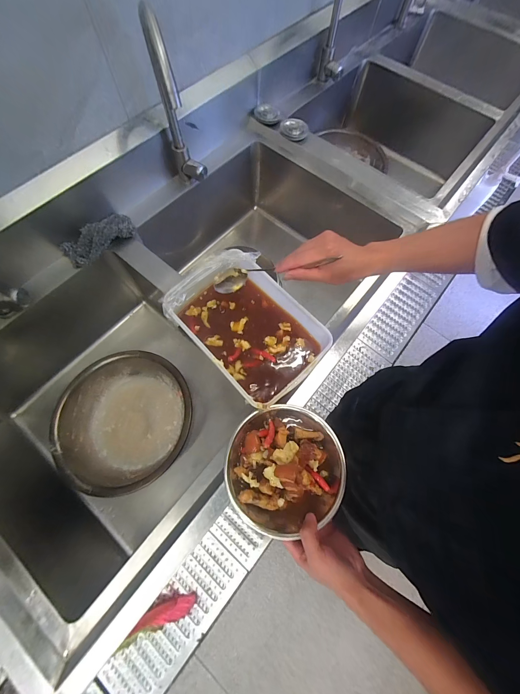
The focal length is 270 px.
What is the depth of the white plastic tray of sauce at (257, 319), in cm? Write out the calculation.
Edges: (194, 266), (302, 381)
Actual size ≈ 30.4 cm
Size in the image = sqrt((302 - 194)^2 + (381 - 266)^2) = 158 px
Distance from the camera = focal length * actual size / size in the image = 270 * 30.4 / 158 = 51.9 cm
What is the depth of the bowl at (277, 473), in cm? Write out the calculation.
Edges: (284, 405), (284, 540)
Actual size ≈ 22.2 cm
Size in the image = 540 - 405 = 135 px
Distance from the camera = focal length * actual size / size in the image = 270 * 22.2 / 135 = 44.4 cm
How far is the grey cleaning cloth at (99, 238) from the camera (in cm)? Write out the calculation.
Edges: (64, 256), (130, 220)
Actual size ≈ 18.0 cm
Size in the image = sqrt((130 - 64)^2 + (256 - 220)^2) = 75 px
Distance from the camera = focal length * actual size / size in the image = 270 * 18.0 / 75 = 64.8 cm
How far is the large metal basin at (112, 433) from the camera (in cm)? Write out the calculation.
Edges: (120, 352), (120, 496)
Actual size ≈ 37.3 cm
Size in the image = 496 - 352 = 144 px
Distance from the camera = focal length * actual size / size in the image = 270 * 37.3 / 144 = 69.9 cm
